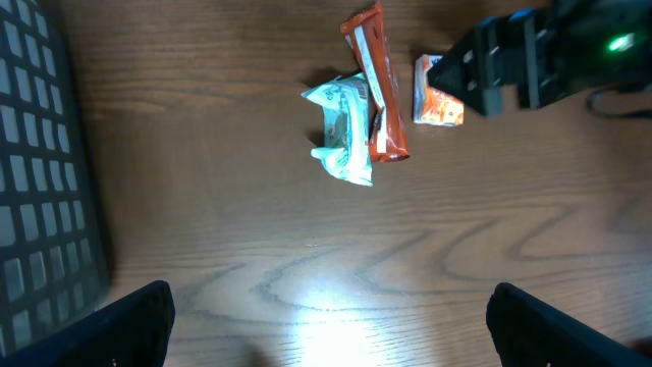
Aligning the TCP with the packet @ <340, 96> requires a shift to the right.
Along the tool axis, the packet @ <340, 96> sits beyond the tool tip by eleven inches.
